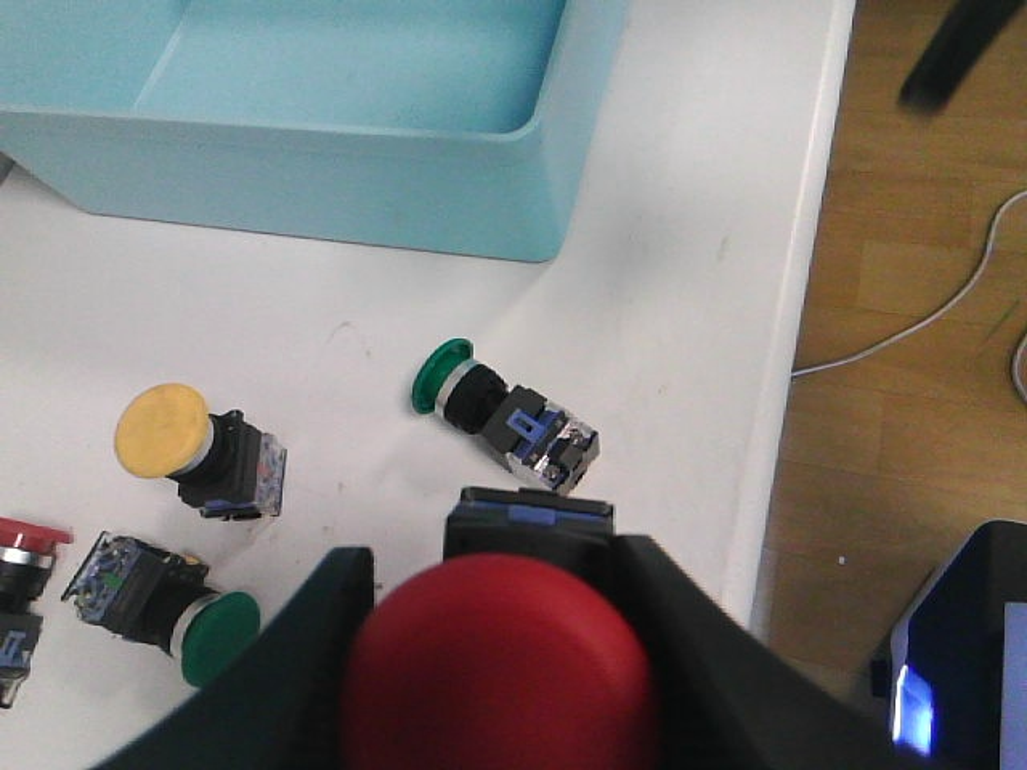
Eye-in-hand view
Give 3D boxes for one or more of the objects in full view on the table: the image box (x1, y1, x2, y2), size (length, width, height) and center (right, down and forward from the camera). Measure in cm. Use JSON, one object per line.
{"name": "green push button", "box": [411, 338, 473, 414], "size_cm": [3.6, 0.9, 3.2], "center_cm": [-3.0, -0.2, 34.8]}

